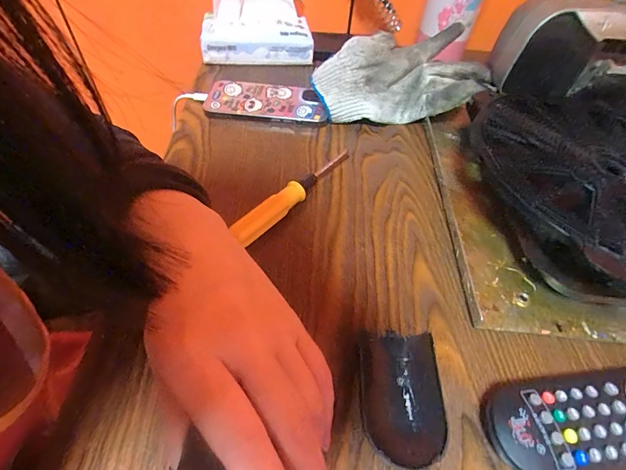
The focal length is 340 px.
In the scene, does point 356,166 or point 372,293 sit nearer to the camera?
point 372,293

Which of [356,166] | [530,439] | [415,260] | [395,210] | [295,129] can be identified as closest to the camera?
[530,439]

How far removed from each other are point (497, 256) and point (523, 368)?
0.279ft

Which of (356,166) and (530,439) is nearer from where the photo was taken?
(530,439)

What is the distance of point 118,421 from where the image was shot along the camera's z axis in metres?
0.199

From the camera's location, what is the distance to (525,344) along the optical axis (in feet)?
0.779

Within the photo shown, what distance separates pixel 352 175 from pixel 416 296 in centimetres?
14.2

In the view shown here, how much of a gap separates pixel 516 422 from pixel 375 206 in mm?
192

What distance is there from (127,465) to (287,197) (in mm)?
211

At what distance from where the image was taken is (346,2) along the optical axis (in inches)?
20.23

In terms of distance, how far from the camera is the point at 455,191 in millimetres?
323

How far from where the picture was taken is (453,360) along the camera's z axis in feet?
0.755

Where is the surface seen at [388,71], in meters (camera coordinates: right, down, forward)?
(0.082, -0.178, 0.370)

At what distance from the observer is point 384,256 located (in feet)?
0.918

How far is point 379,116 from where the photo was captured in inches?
15.02

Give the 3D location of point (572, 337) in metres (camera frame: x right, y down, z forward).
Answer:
(0.183, 0.072, 0.240)

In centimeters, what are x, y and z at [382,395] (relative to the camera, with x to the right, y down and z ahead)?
(4.3, 9.9, 21.0)

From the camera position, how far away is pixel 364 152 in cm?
36.2

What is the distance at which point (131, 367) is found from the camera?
0.711 feet

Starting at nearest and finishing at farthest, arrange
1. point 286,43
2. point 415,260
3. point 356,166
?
point 415,260 → point 356,166 → point 286,43

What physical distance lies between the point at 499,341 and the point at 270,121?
310mm

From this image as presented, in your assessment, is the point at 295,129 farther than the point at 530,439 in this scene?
Yes

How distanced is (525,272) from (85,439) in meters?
0.311
